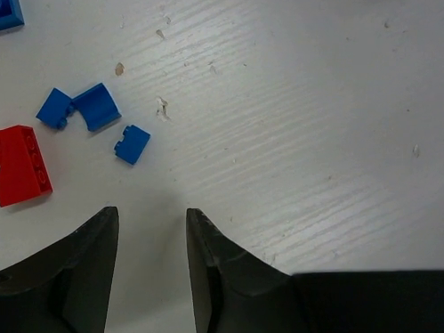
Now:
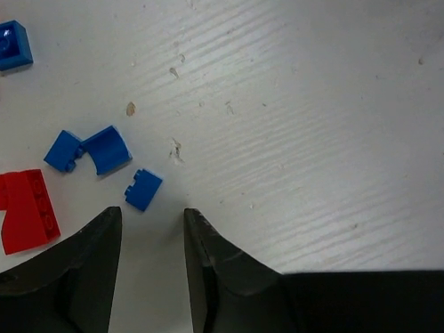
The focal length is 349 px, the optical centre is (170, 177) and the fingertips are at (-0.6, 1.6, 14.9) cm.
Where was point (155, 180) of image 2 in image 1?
[144, 136]
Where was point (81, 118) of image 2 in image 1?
[71, 78]
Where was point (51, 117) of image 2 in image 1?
[42, 76]
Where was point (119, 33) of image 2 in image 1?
out of view
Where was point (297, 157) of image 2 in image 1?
[276, 113]
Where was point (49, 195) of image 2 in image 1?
[41, 152]
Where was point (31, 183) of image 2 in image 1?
[24, 139]
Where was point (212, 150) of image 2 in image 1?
[196, 107]
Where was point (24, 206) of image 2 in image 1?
[17, 161]
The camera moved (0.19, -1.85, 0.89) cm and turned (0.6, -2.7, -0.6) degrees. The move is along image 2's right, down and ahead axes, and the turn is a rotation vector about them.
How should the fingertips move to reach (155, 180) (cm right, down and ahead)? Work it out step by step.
Same point in image 1: (144, 136)
Lens distortion: small
Without the rotation = (144, 136) rotated by (-0.6, 2.7, 0.6) degrees = (161, 140)
Parallax in y = 140 − 180 = -40 px
Pixels from centre = 140 − 177 = -37 px
Depth = (focal length × move down − pixels from centre × move ahead) / parallax = (349 × (-1.85) − (-37) × 0.89) / (-40) = (-645.65 − (-32.93)) / (-40) = -612.72 / (-40) = 15.3 cm
Right of the camera = (x − centre x) × depth / focal length = (155 − 170) × 15.3 / 349 = -0.7 cm
Down from the camera = (y − centre y) × depth / focal length = (180 − 177) × 15.3 / 349 = 0.1 cm
From the fingertips = (right, down, depth) − fingertips = (-0.7, 0.1, 15.3) − (-0.6, 1.6, 14.9) = (-0.1, -1.5, 0.4) cm
Would the fingertips close on that exact spot? maybe
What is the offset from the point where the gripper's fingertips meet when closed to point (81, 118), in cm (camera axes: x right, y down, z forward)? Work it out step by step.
Same point in image 1: (71, 78)
Lens distortion: small
Without the rotation = (71, 78) rotated by (-0.6, 2.7, 0.6) degrees = (90, 82)
Parallax in y = 82 − 118 = -36 px
Pixels from centre = 82 − 177 = -95 px
Depth = (focal length × move down − pixels from centre × move ahead) / parallax = (349 × (-1.85) − (-95) × 0.89) / (-36) = (-645.65 − (-84.55)) / (-36) = -561.1 / (-36) = 15.6 cm
Right of the camera = (x − centre x) × depth / focal length = (81 − 170) × 15.6 / 349 = -4.0 cm
Down from the camera = (y − centre y) × depth / focal length = (118 − 177) × 15.6 / 349 = -2.6 cm
From the fingertips = (right, down, depth) − fingertips = (-4.0, -2.6, 15.6) − (-0.6, 1.6, 14.9) = (-3.4, -4.2, 0.7) cm
Would the fingertips close on that exact spot? no
